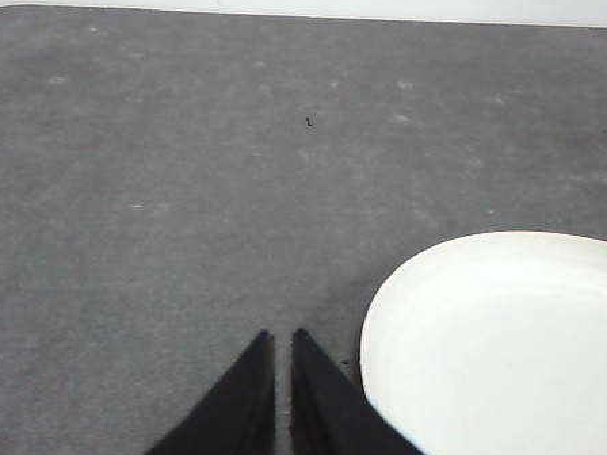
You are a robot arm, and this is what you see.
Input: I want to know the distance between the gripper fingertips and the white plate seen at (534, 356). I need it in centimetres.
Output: 20.8 centimeters.
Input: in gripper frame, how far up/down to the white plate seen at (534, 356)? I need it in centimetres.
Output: 9.9 centimeters down.
